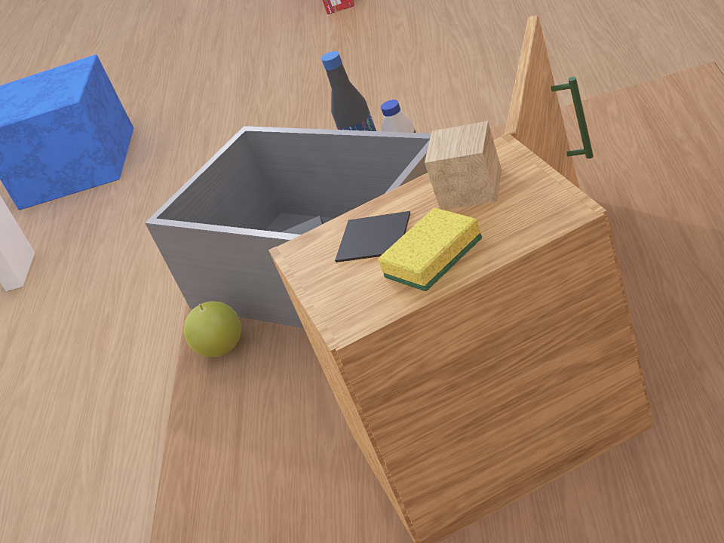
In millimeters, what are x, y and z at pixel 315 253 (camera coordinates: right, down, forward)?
(-50, -20, 1166)

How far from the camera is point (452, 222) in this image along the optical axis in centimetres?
108.6

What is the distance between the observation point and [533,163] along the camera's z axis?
3.843 feet

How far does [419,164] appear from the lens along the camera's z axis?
4.968ft

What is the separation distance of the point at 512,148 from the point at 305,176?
1.988 feet

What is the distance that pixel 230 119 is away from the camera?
145.69 inches

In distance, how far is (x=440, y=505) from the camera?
3.843 ft

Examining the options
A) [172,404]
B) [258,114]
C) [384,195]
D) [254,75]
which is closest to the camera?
[384,195]

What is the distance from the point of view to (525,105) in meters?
1.30

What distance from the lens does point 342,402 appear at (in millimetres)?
1234

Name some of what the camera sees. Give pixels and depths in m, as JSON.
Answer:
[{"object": "block", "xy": [463, 166], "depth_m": 1.115}, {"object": "sponge", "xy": [430, 249], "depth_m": 1.061}]

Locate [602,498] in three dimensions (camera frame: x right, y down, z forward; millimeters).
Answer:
(260, 245, 1176)

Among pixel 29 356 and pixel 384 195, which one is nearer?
pixel 384 195

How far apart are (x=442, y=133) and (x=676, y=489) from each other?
1.484 feet

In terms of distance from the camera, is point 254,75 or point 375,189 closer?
point 375,189

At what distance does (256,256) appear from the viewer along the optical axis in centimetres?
152.5

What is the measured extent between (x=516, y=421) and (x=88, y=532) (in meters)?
1.44

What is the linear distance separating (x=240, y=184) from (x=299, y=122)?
1791mm
